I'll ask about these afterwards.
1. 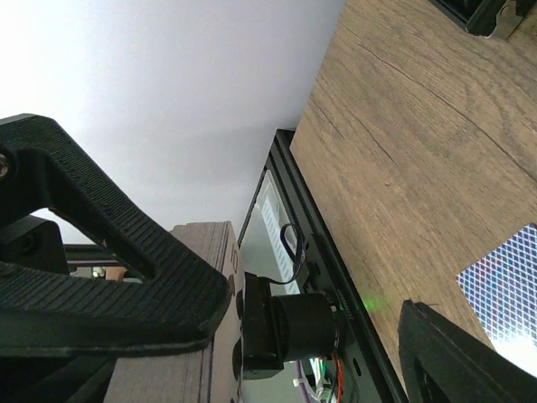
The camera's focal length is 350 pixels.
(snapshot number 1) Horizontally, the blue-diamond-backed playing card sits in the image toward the right.
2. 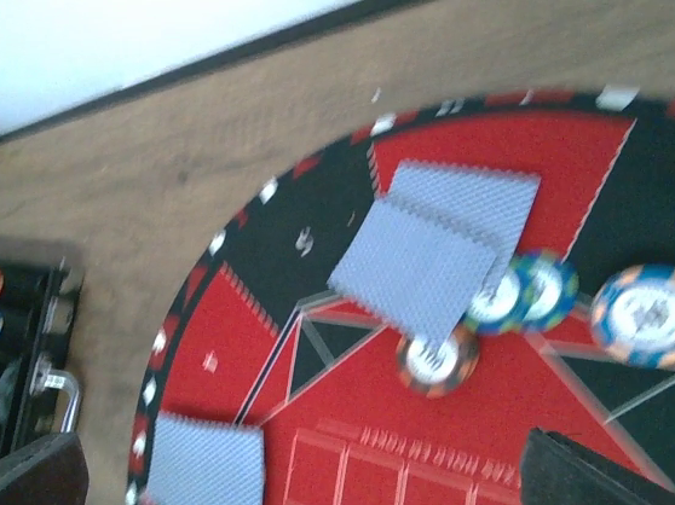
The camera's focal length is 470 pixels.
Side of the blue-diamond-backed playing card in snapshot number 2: left.
